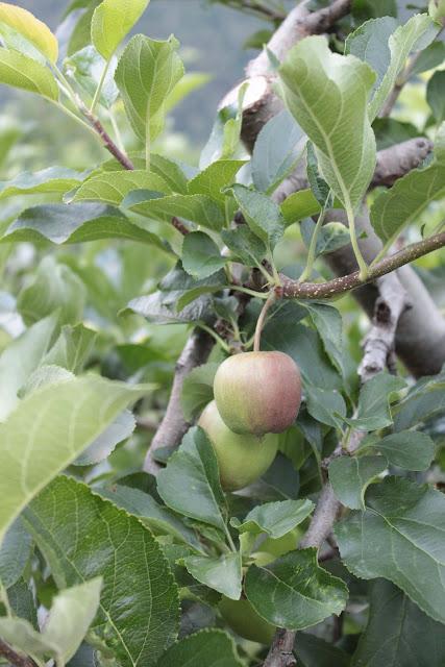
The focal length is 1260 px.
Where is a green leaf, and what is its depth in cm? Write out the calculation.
Position in the image: (110, 557)
Edge pixels: (50, 484), (163, 650)
Size in the image = √((163 - 50)² + (650 - 484)²) = 201 px
True size ≈ 11.2 cm
Distance from the camera = focal length · true size / size in the image = 1260 · 11.2 / 201 = 70.2 cm
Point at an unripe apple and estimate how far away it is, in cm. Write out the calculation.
Position in the image: (237, 450)
Edge pixels: (202, 413), (261, 475)
Size in the image = √((261 - 202)² + (475 - 413)²) = 86 px
True size ≈ 5.7 cm
Distance from the camera = focal length · true size / size in the image = 1260 · 5.7 / 86 = 83.5 cm
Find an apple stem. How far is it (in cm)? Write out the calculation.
Position in the image: (263, 320)
Edge pixels: (253, 350), (272, 290)
Size in the image = √((272 - 253)² + (350 - 290)²) = 63 px
True size ≈ 4.1 cm
Distance from the camera = focal length · true size / size in the image = 1260 · 4.1 / 63 = 82.0 cm
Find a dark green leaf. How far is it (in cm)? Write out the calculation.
Position in the image: (295, 591)
Edge pixels: (245, 586), (347, 596)
Size in the image = √((347 - 245)² + (596 - 586)²) = 102 px
True size ≈ 6.1 cm
Distance from the camera = focal length · true size / size in the image = 1260 · 6.1 / 102 = 75.4 cm
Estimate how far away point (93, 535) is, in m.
0.689
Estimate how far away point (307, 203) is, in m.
0.832
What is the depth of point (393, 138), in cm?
113.7
